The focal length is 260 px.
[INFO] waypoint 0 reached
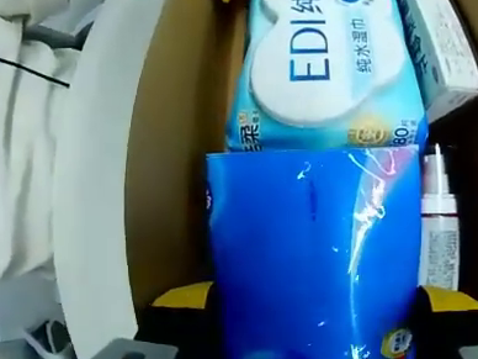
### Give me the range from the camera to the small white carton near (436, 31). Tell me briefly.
8.3 centimeters.

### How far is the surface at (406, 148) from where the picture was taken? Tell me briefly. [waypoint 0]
Somewhere near 9.2 centimeters.

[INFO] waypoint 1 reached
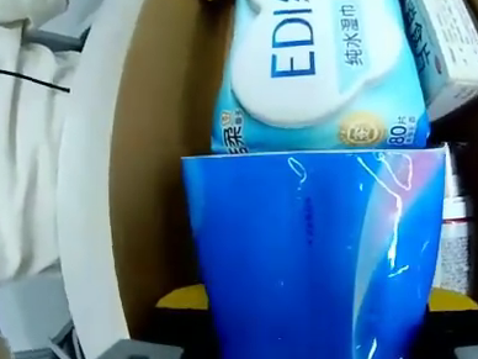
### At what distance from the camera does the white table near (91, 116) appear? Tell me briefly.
22.9 centimeters or so.

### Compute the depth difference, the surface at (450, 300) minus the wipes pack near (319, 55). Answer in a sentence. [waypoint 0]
That's about -3.8 centimeters.

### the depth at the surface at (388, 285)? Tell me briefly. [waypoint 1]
Close to 6.5 centimeters.

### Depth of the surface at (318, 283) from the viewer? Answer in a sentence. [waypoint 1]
It's about 7.2 centimeters away.

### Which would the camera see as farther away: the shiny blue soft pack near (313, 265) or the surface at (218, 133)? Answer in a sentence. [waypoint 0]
The surface at (218, 133) lies farther out.

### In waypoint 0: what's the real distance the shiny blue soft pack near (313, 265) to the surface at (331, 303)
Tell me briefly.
Straight line: 1.8 centimeters.

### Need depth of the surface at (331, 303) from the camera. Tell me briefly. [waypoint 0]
Approximately 9.0 centimeters.

